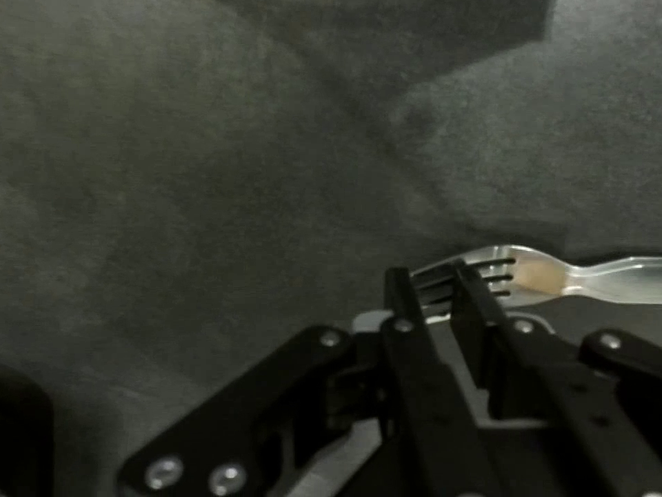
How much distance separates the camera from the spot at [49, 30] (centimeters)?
15.5 centimeters.

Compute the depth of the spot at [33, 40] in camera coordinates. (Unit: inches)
6.2 inches.

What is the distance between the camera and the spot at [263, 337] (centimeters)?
21.1 centimeters.

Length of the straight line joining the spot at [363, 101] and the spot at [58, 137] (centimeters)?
10.3 centimeters.

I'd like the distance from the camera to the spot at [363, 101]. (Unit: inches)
6.1 inches.

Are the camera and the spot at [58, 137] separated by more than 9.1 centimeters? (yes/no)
Yes.

